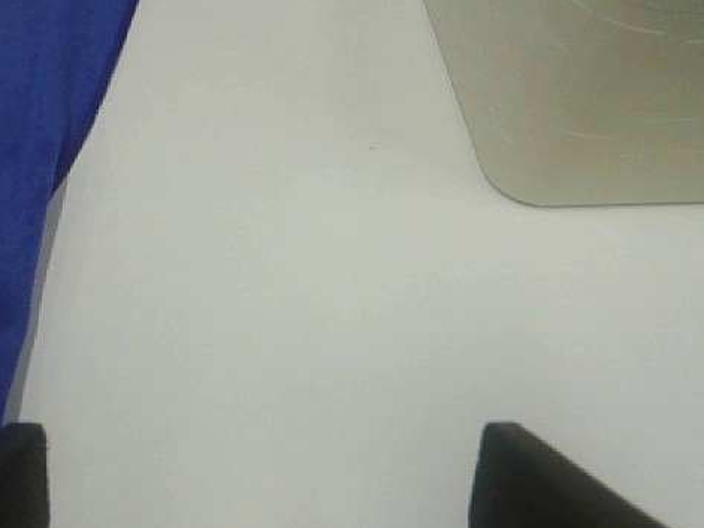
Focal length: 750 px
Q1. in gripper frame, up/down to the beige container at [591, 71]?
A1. 3.9 cm up

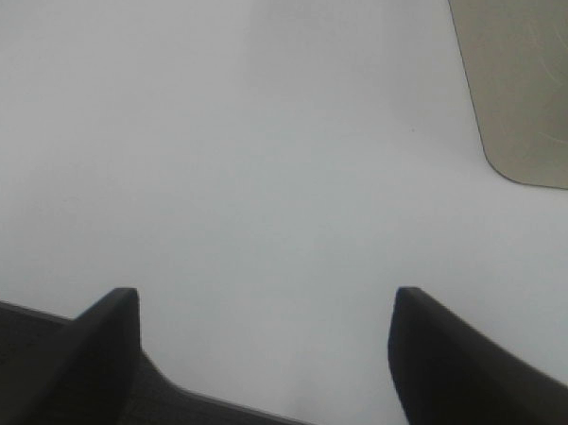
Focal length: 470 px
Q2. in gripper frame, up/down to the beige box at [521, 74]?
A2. 2.8 cm up

